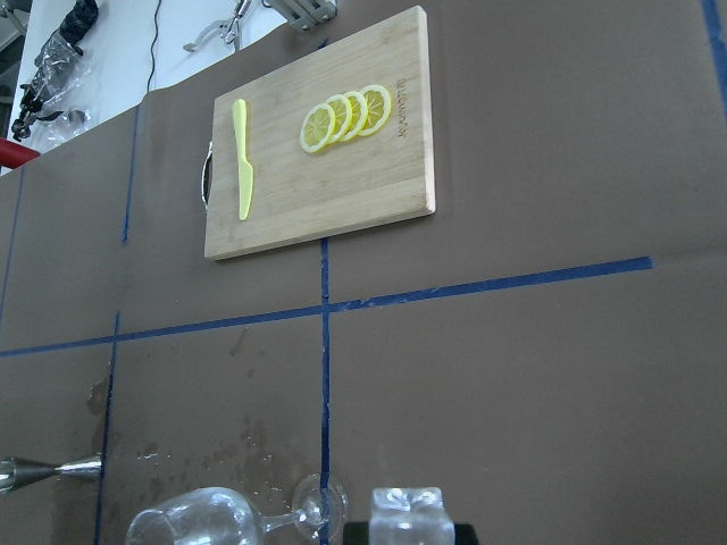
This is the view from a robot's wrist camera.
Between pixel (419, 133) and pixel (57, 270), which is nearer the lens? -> Pixel (419, 133)
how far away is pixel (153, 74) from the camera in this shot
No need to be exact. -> 109 centimetres
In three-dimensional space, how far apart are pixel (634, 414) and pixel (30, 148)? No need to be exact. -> 147 centimetres
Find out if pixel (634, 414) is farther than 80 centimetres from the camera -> No
